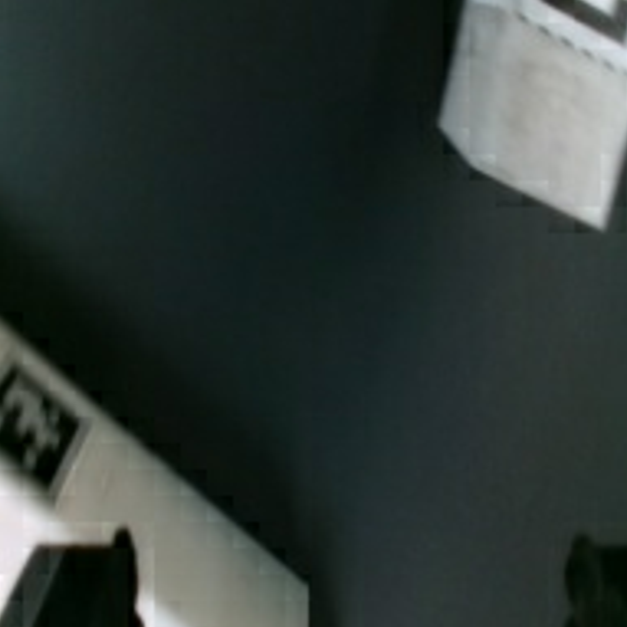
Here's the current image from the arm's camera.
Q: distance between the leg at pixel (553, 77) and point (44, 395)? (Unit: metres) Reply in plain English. The actual distance between the leg at pixel (553, 77) and point (44, 395) is close to 0.133 m.
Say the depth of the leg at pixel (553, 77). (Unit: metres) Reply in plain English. The camera depth at the leg at pixel (553, 77) is 0.106 m.
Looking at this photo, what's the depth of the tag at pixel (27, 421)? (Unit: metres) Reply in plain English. Measured from the camera, the tag at pixel (27, 421) is 0.133 m away.
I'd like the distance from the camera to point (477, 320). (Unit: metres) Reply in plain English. The camera sees point (477, 320) at a depth of 0.149 m.
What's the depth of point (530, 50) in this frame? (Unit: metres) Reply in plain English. Point (530, 50) has a depth from the camera of 0.105 m.
